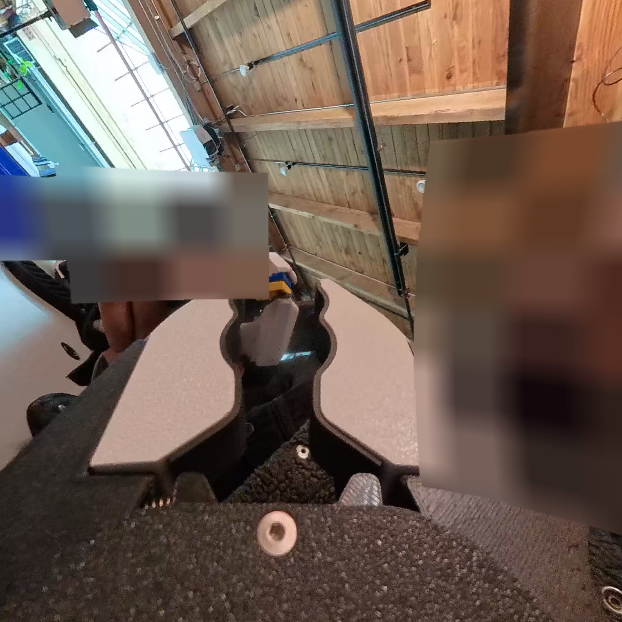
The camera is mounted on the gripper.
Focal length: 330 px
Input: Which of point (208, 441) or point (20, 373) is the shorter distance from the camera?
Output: point (208, 441)
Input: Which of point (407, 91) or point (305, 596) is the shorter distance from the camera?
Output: point (305, 596)
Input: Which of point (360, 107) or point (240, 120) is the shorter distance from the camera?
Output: point (360, 107)
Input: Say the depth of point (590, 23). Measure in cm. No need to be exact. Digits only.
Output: 147
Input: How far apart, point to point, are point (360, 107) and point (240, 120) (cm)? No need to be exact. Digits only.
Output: 260
